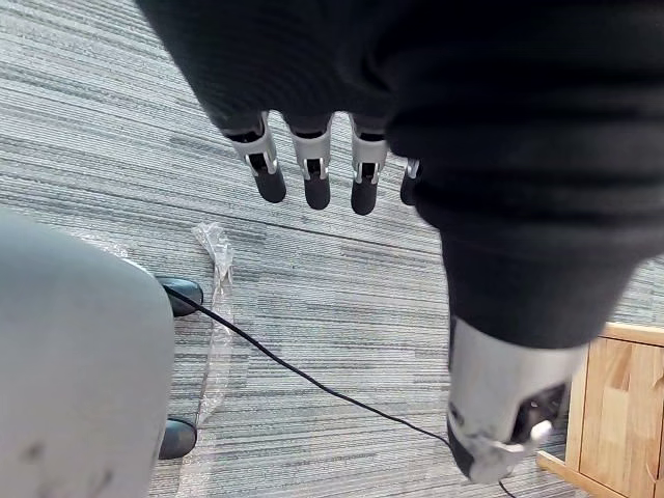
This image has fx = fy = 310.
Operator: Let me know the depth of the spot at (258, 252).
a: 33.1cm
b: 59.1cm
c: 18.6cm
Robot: b
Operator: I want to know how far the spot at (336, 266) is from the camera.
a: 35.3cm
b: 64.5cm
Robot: b
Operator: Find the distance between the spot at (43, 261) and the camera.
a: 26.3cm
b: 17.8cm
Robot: b
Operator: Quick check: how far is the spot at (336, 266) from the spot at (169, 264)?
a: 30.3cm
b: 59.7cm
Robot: a
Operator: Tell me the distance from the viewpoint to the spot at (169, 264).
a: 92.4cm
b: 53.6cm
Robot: b
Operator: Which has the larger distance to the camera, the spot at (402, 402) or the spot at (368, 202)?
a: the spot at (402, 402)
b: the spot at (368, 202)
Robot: a
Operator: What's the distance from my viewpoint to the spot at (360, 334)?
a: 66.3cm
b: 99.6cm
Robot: a
